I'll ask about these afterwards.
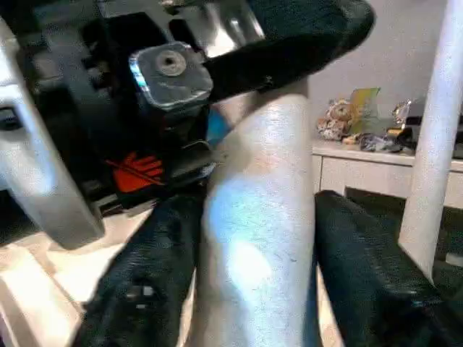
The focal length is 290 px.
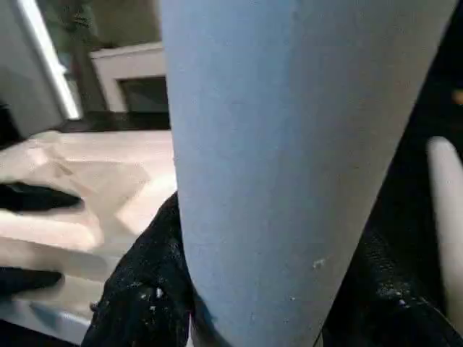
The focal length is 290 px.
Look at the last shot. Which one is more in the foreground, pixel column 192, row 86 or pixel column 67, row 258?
Pixel column 192, row 86.
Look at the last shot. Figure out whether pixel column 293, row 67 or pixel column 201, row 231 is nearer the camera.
Pixel column 293, row 67.
